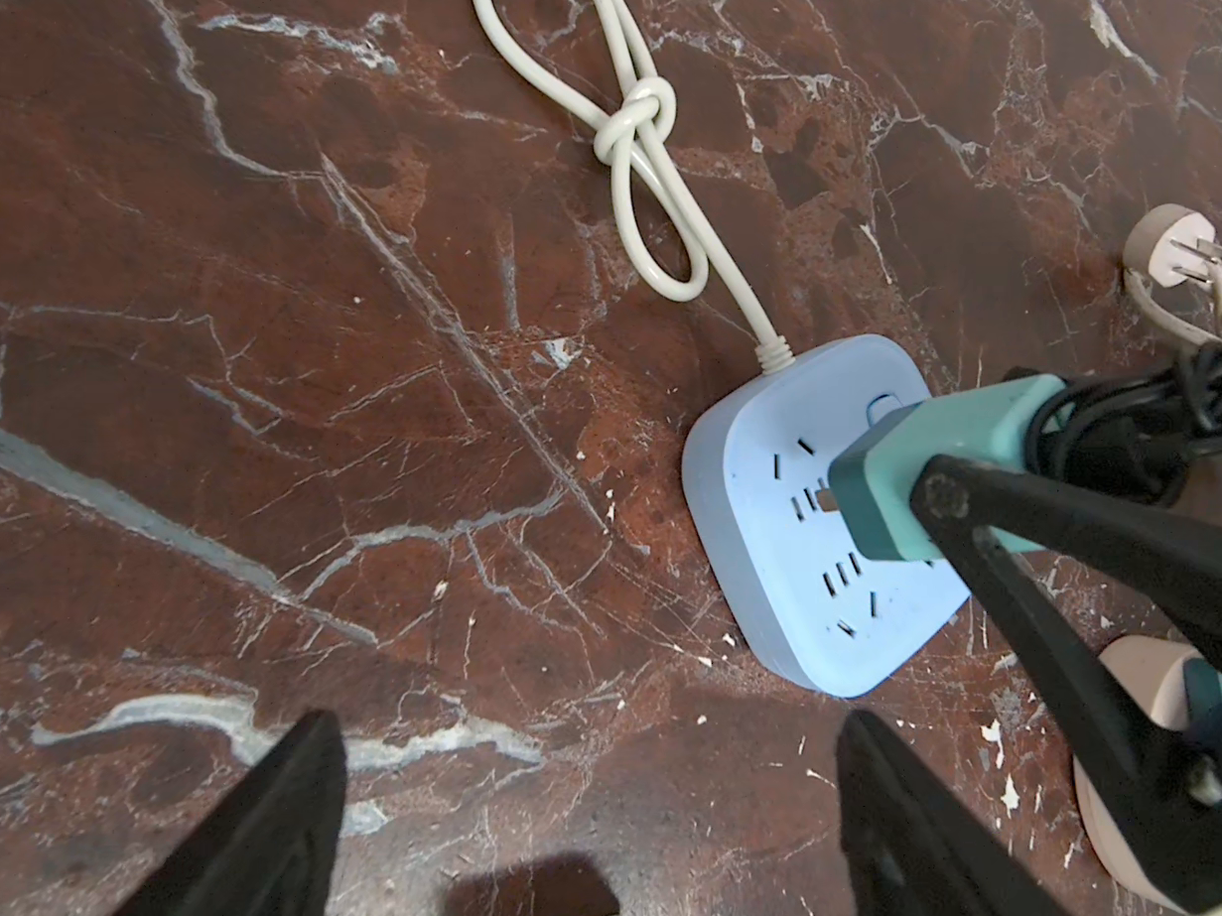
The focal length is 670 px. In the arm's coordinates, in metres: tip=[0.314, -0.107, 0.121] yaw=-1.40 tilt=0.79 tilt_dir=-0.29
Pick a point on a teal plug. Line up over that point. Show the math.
Teal plug: at (968, 425)
Where the gripper would land: (433, 637)
Gap right in the image ≈ 0.095 m
Gap up in the image ≈ 0.050 m
Image right, in the arm's axes = (cos(yaw), sin(yaw)) = (cos(-1.40), sin(-1.40)) = (0.170, -0.985)
Image up, in the arm's axes = (-sin(yaw), cos(yaw)) = (0.985, 0.170)
Move = gap right * image right + gap up * image up = 0.095 * (0.170, -0.985) + 0.050 * (0.985, 0.170) = (0.065, -0.085) m
Goal = tip + move = (0.314, -0.107) + (0.065, -0.085) = (0.379, -0.192) m
Distance to move = sqrt(0.065^2 + (-0.085)^2) = 0.107 m
Lined up to begin with (within 0.02 m)? 0.107 >= 0.02, so no
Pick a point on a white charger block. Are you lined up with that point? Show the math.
White charger block: at (836, 614)
Where the gripper would land: (433, 637)
Gap right in the image ≈ 0.120 m
Gap up in the image ≈ 0.004 m
Image right, in the arm's axes = (cos(yaw), sin(yaw)) = (cos(-1.40), sin(-1.40)) = (0.170, -0.985)
Image up, in the arm's axes = (-sin(yaw), cos(yaw)) = (0.985, 0.170)
Move = gap right * image right + gap up * image up = 0.120 * (0.170, -0.985) + 0.004 * (0.985, 0.170) = (0.024, -0.118) m
Goal = tip + move = (0.314, -0.107) + (0.024, -0.118) = (0.338, -0.225) m
Distance to move = sqrt(0.024^2 + (-0.118)^2) = 0.120 m
Lined up (within 0.02 m)? 0.120 >= 0.02, so no
